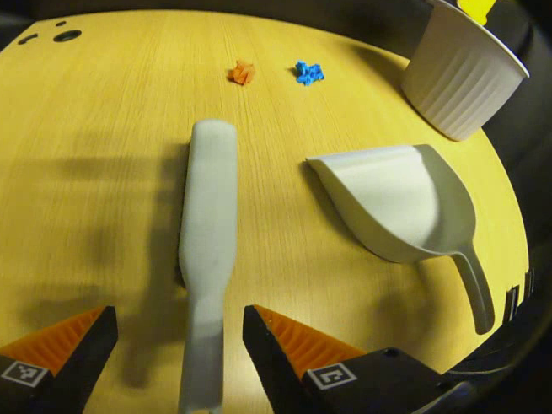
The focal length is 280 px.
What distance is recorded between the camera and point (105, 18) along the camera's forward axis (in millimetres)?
313

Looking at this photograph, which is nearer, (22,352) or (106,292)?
(22,352)

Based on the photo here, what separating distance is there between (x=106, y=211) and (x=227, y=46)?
334 millimetres

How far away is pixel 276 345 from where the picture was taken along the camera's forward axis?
0.107 m

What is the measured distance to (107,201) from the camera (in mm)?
181

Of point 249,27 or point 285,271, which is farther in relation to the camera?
point 249,27

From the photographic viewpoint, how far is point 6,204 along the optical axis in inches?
5.51

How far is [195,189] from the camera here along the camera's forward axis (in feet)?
0.527

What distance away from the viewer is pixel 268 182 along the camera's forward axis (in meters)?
0.244

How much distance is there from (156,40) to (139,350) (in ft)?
1.438

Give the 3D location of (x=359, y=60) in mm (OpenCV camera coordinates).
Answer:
(205, -326, 471)

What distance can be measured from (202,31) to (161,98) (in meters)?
0.222

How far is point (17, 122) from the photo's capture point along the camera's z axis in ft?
0.561

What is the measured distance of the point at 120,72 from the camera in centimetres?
25.1

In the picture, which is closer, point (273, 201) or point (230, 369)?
point (230, 369)

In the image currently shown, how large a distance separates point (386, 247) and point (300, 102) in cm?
21.5

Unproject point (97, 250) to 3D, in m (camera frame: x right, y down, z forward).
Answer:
(-0.126, 0.039, 0.162)
